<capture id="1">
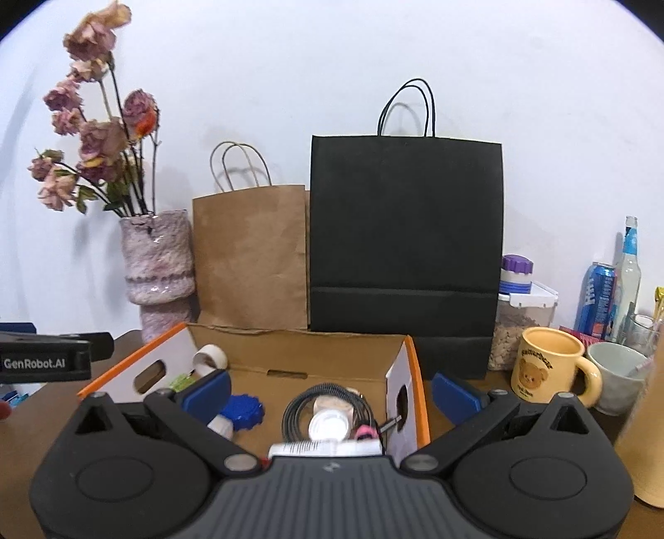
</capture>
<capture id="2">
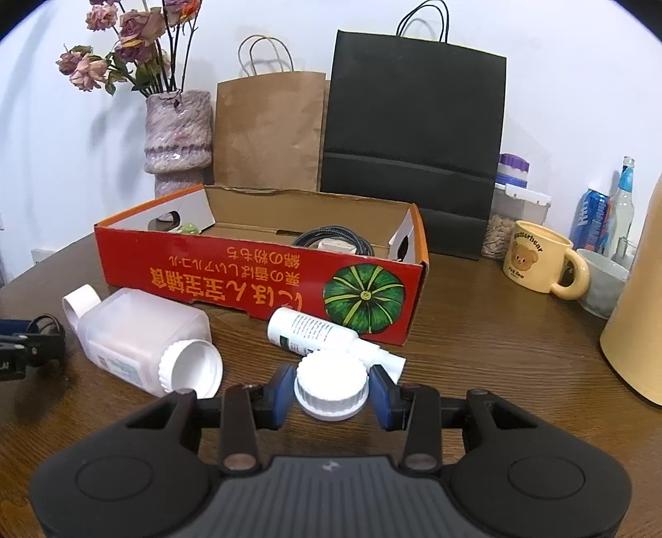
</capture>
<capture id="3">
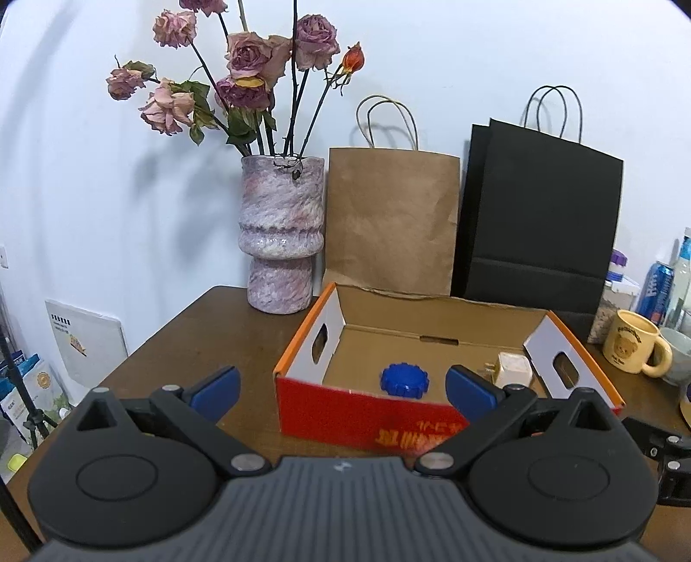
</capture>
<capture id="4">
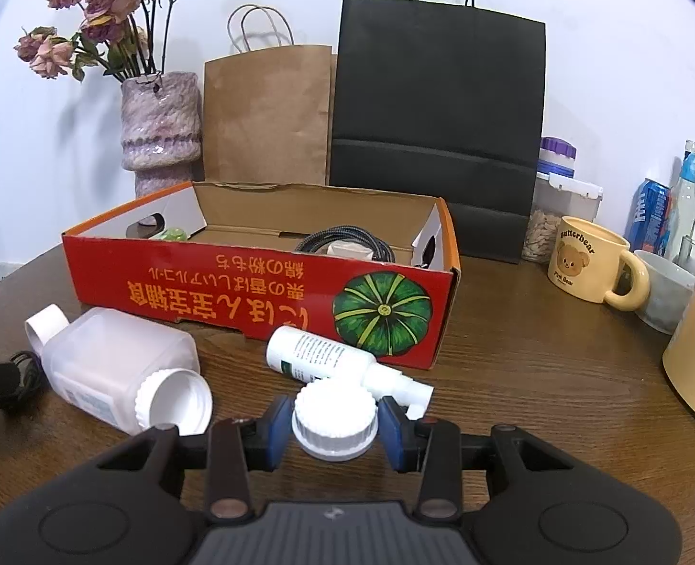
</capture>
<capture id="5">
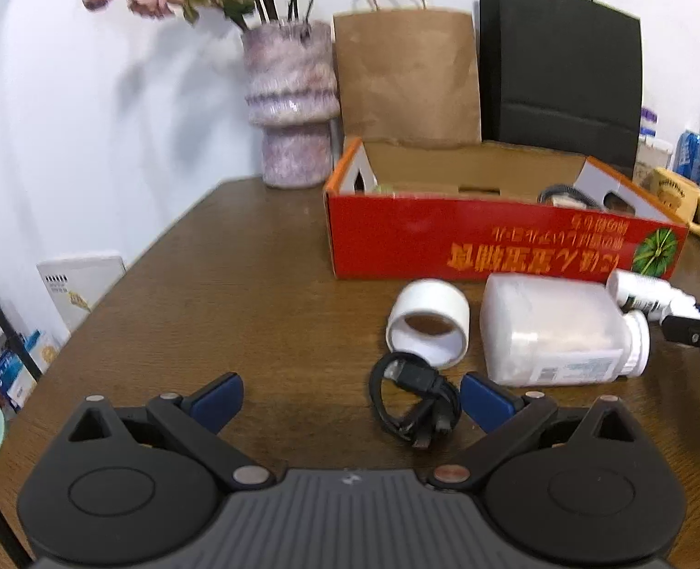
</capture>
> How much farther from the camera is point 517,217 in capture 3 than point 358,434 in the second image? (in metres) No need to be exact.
0.24
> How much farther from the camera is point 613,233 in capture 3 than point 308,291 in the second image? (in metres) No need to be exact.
0.14
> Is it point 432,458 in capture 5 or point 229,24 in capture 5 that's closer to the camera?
point 432,458 in capture 5
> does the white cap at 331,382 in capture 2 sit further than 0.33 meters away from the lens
No.
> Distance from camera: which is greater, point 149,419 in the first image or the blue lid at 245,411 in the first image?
blue lid at 245,411 in the first image
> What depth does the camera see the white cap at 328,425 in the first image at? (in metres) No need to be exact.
0.28
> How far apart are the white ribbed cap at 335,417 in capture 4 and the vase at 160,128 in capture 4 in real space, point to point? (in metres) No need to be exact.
0.49
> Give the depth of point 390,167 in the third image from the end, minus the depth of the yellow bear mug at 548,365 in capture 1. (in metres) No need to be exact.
0.15
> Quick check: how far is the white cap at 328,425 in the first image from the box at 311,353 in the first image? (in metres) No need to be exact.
0.14
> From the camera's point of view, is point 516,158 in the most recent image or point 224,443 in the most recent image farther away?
point 516,158 in the most recent image
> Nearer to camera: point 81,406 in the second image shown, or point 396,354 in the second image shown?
point 81,406 in the second image shown
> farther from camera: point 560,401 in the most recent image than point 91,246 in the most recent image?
No.
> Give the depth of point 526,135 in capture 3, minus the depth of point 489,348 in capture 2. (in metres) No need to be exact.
0.12
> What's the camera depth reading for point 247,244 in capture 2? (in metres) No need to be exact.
0.22
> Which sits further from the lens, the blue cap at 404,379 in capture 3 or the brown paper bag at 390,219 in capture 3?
brown paper bag
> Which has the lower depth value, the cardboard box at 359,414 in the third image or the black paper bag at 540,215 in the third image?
cardboard box
